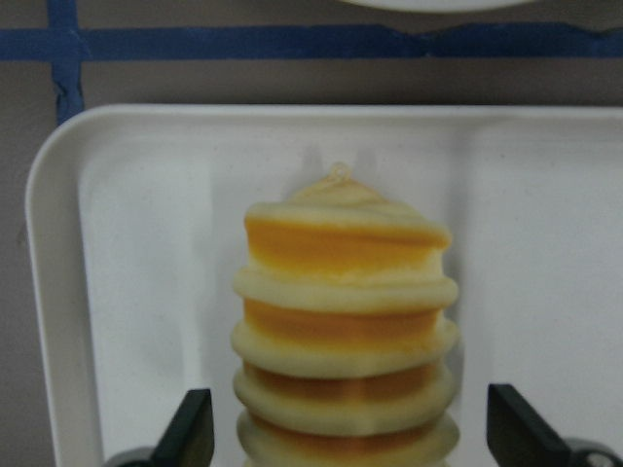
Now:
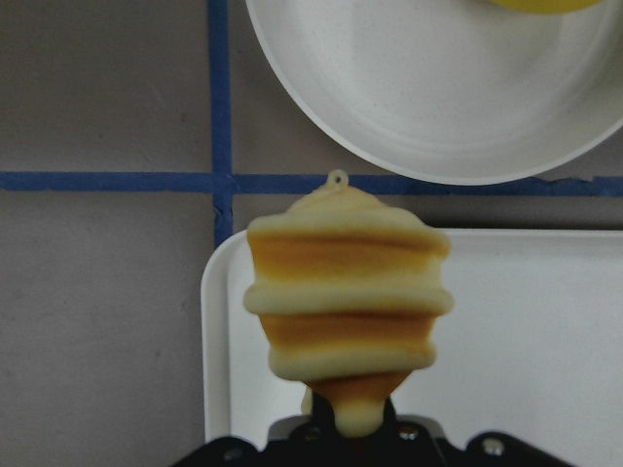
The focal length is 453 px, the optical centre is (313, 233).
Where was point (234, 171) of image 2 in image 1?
[80, 25]
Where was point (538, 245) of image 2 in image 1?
[573, 142]
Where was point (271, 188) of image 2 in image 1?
[137, 50]
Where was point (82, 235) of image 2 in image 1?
out of view
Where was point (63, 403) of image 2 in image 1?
out of view
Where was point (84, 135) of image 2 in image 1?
out of view
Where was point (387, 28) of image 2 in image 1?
out of view
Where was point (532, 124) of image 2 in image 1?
out of view
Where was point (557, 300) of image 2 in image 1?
[601, 235]
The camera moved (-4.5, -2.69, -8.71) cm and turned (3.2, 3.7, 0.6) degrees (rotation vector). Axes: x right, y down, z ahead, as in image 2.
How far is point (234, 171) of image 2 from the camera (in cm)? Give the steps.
Match in image 1: (80, 25)
Lens distortion: small
Without the rotation = (80, 25) rotated by (-3.2, -3.7, -0.6) degrees = (46, 51)
Shift in x = 46 − 234 = -188 px
Pixels from centre = 46 − 313 = -267 px
Depth = (focal length × move right − pixels from centre × move ahead) / shift = (453 × (-4.5) − (-267) × (-8.71)) / (-188) = (-2038.5 − 2325.57) / (-188) = -4364.07 / (-188) = 23.2 cm
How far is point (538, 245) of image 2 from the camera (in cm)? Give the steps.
Match in image 1: (573, 142)
Lens distortion: small
Without the rotation = (573, 142) rotated by (-3.2, -3.7, -0.6) degrees = (532, 168)
Shift in y = 168 − 245 = -77 px
Pixels from centre = 168 − 233 = -65 px
Depth = (focal length × move down − pixels from centre × move ahead) / shift = (453 × (-2.69) − (-65) × (-8.71)) / (-77) = (-1218.57 − 566.15) / (-77) = -1784.72 / (-77) = 23.2 cm
